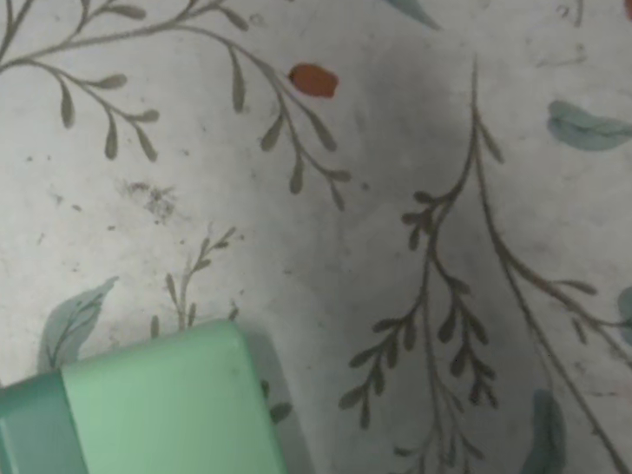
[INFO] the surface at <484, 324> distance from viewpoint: 0.14 m
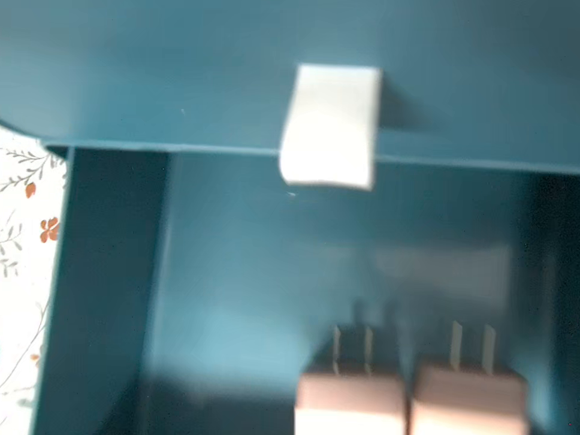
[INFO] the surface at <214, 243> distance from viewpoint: 0.19 m
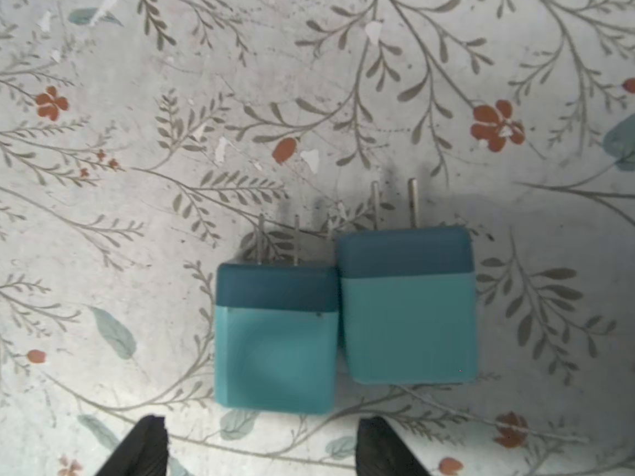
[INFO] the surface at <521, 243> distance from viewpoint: 0.15 m
